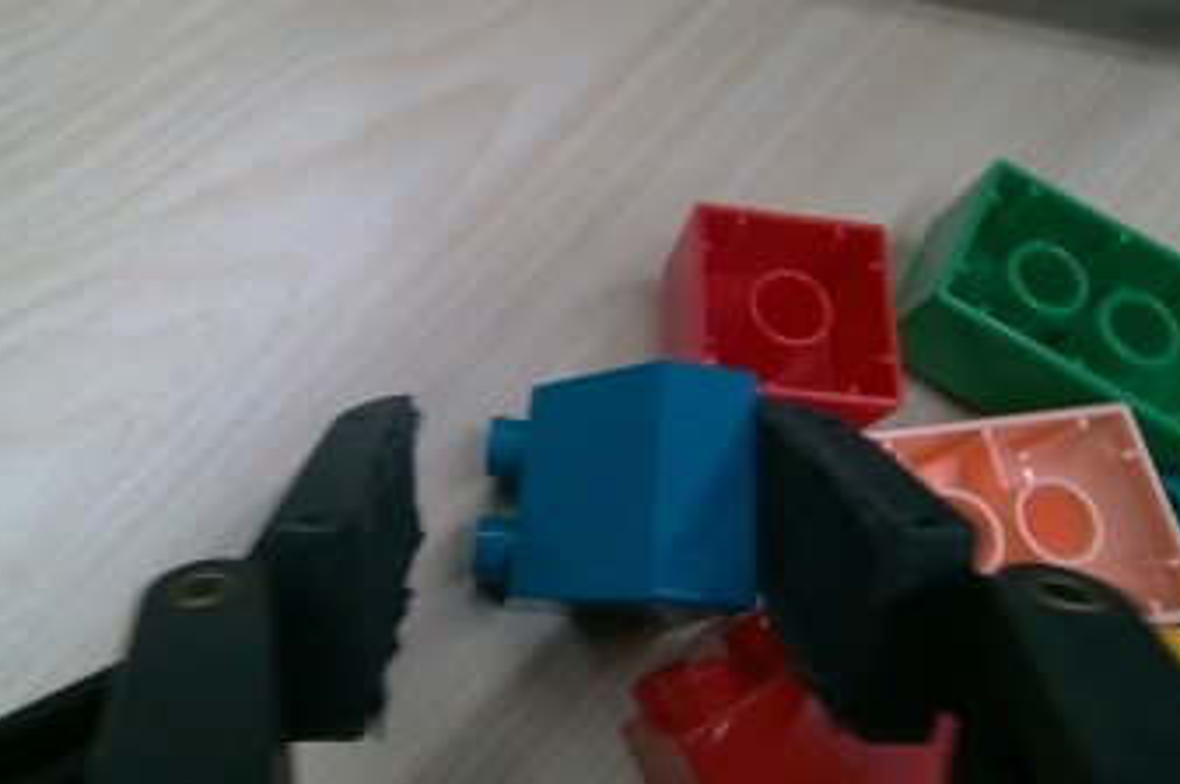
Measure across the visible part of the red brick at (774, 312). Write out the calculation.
Actual size ≈ 3.7 cm
Edges: (664, 299), (893, 328)
Size in pixels = √((893 − 664)² + (328 − 299)²) = 231 px
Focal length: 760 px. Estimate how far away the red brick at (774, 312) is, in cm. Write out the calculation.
Depth = focal length × actual size ÷ size in pixels = 760 × 3.7 ÷ 231 = 12.2 cm
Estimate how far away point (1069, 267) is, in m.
0.125
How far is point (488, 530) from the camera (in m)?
0.099
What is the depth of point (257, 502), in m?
0.122
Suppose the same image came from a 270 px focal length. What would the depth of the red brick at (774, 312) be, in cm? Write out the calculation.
Depth = focal length × actual size ÷ size in pixels = 270 × 3.7 ÷ 231 = 4.3 cm
